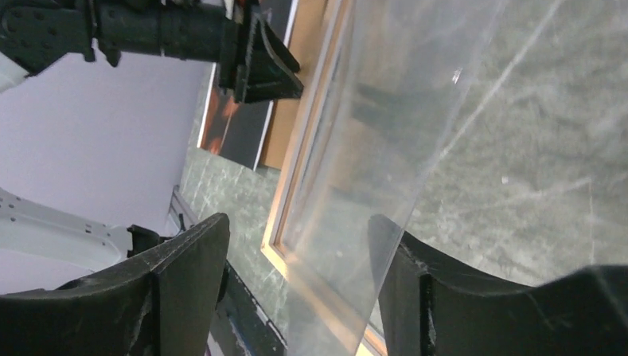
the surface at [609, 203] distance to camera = 7.2 inches
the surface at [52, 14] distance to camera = 10.8 inches
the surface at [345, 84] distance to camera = 14.6 inches
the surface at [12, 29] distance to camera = 10.8 inches
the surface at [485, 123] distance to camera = 9.6 inches
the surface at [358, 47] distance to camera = 14.2 inches
